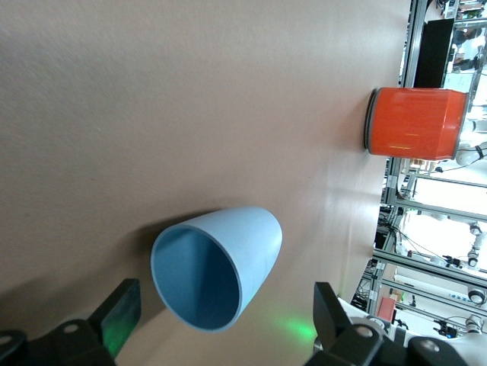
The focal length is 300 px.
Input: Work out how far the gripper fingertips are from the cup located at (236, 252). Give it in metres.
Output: roughly 0.031 metres
